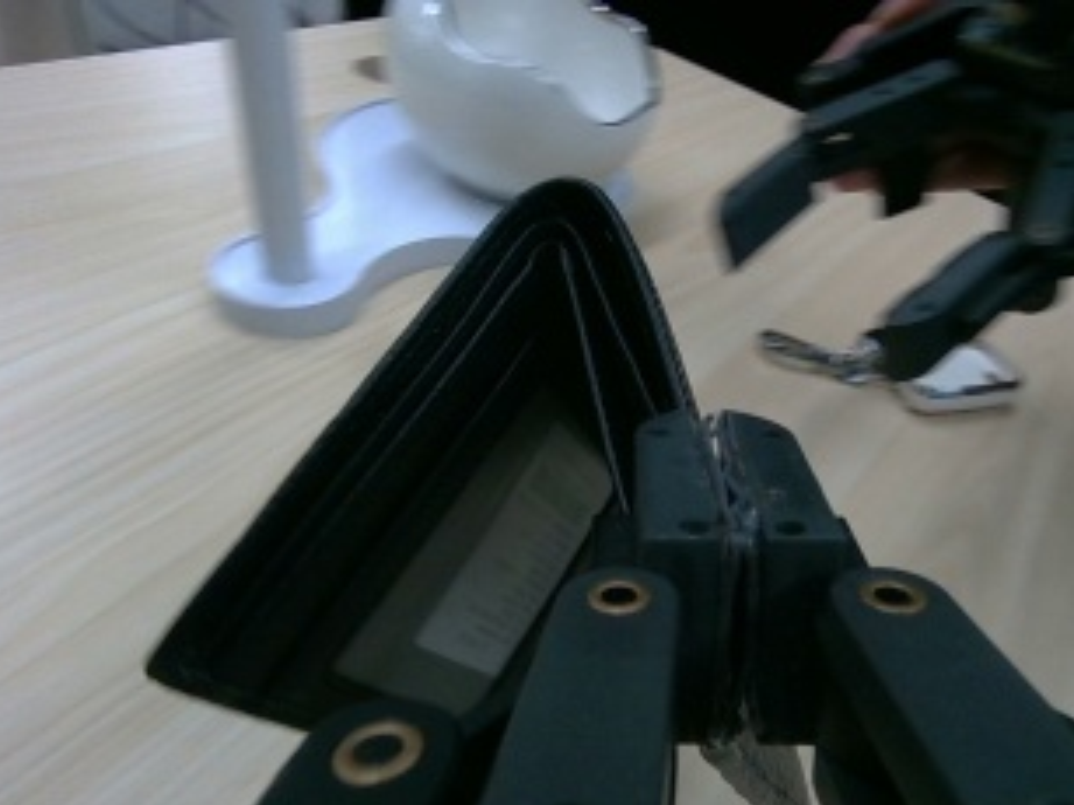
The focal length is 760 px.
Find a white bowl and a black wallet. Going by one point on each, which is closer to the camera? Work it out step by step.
White bowl: at (526, 82), depth: about 32.4 cm
Black wallet: at (453, 481), depth: about 13.7 cm
Comparison: 13.7 < 32.4
Closer: black wallet
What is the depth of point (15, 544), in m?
0.216
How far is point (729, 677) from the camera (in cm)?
8.1
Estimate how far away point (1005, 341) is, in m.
0.444
